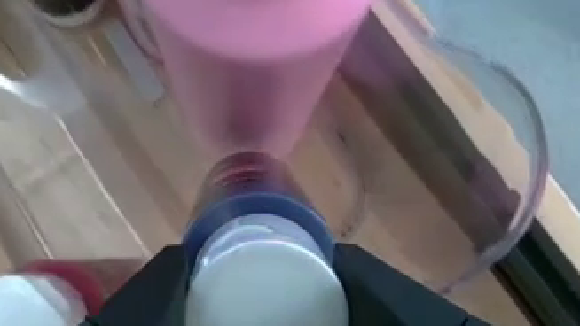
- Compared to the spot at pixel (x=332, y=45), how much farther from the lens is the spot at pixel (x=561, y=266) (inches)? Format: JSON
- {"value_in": 4.7}
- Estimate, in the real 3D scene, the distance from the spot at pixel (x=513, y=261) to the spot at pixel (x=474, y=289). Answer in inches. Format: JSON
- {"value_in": 0.7}
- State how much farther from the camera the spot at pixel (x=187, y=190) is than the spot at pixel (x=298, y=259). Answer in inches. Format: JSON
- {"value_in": 5.8}
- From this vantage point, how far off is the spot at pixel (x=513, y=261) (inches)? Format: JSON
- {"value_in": 9.3}
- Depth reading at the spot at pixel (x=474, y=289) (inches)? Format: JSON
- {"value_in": 9.5}
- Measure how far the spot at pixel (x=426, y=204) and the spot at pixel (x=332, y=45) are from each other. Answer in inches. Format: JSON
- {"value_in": 5.8}
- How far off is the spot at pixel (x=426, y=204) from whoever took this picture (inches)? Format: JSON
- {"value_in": 9.6}
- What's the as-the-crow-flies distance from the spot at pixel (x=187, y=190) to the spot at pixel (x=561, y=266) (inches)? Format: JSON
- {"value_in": 5.8}
